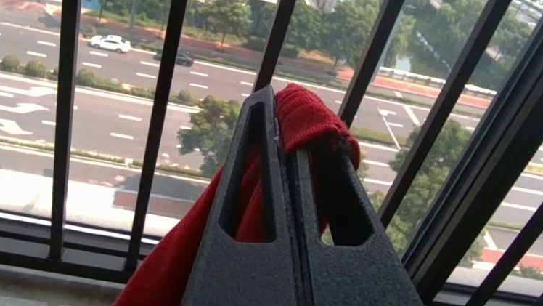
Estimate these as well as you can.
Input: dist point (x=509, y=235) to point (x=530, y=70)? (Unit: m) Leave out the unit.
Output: 0.322
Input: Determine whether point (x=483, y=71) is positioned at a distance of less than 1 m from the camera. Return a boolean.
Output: True
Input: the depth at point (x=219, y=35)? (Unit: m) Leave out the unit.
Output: 0.613
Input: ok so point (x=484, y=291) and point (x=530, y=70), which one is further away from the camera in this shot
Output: point (x=484, y=291)
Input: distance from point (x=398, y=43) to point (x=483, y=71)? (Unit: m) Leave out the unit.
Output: 0.160
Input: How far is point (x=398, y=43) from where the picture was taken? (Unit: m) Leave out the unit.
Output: 0.648
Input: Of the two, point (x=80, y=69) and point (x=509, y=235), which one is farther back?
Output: point (x=509, y=235)
